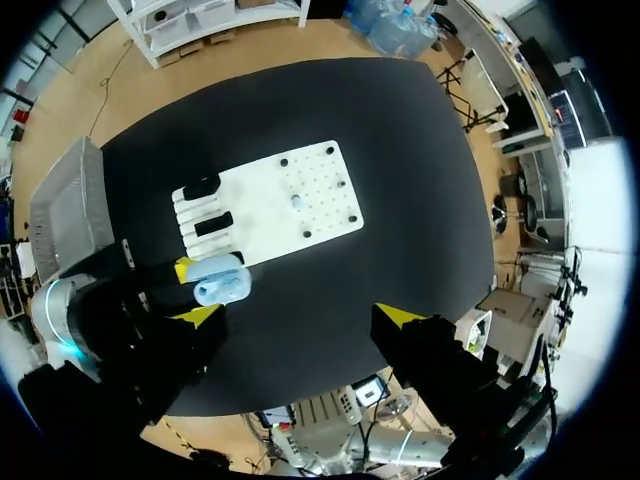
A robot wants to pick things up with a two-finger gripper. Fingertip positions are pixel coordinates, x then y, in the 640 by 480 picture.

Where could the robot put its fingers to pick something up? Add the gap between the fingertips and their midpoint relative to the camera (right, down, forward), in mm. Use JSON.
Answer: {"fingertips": [[212, 211], [220, 237]], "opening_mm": 42, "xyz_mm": [-140, -14, 308]}

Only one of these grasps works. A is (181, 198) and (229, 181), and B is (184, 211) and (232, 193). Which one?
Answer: A

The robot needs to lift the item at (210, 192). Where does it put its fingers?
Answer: [[202, 175], [208, 204]]

